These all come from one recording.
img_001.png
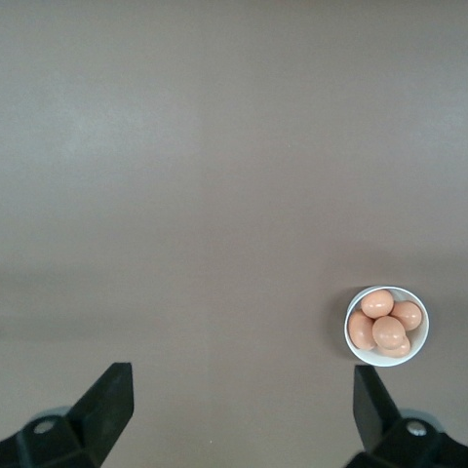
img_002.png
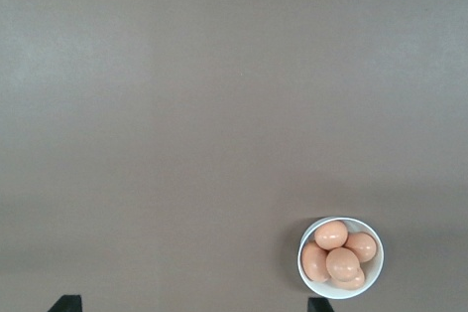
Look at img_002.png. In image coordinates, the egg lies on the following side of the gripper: right.
